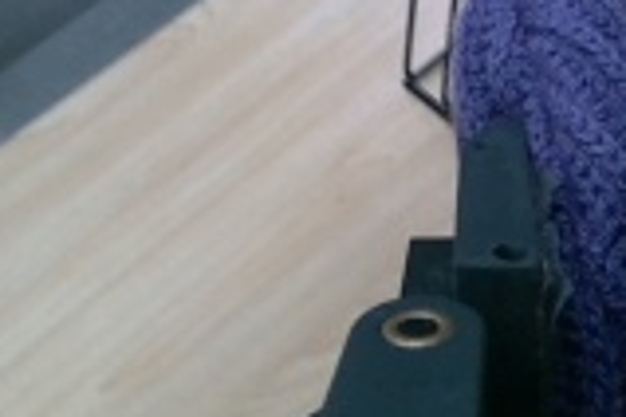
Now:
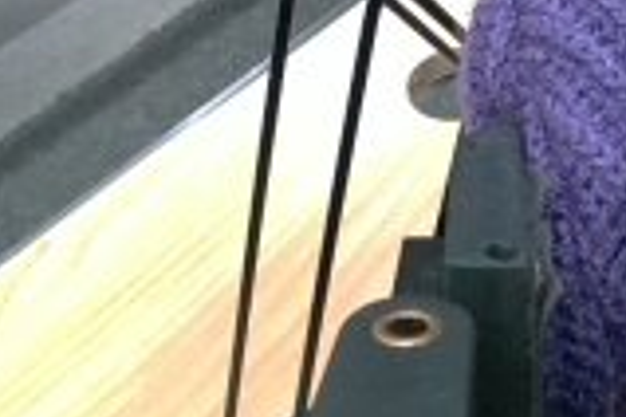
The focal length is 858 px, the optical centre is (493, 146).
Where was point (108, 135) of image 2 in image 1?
out of view
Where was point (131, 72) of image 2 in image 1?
out of view
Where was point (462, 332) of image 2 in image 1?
on the gripper
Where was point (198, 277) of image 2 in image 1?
out of view
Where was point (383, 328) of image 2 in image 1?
on the gripper
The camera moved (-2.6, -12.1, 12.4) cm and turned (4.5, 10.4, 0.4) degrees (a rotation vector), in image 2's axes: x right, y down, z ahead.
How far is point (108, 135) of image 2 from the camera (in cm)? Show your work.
In image 1: out of view, so can't triangulate
Depth by eye ≈ 124.0 cm
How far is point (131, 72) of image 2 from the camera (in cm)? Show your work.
In image 1: out of view, so can't triangulate
Depth by eye ≈ 132.1 cm
